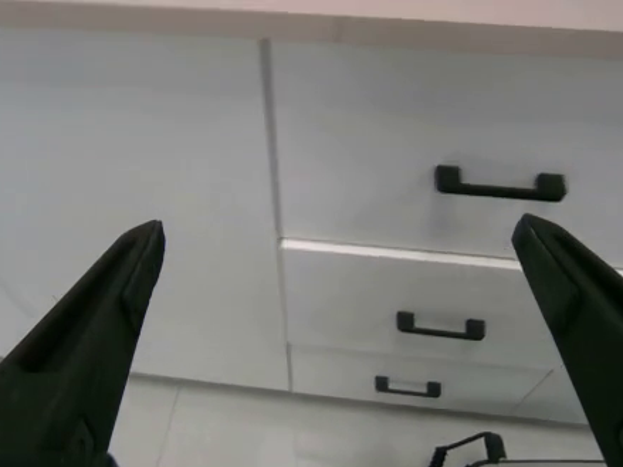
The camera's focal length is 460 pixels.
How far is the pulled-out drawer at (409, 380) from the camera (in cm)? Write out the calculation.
True size ~ 35.5 cm
Endpoints: (292, 369), (527, 393)
Size in the image = sqrt((527 - 292)**2 + (393 - 369)**2) = 236 px
Distance from the camera = focal length * true size / size in the image = 460 * 35.5 / 236 = 69.2 cm
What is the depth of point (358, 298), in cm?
51.9
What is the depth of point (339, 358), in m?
0.657
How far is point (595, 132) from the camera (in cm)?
32.4
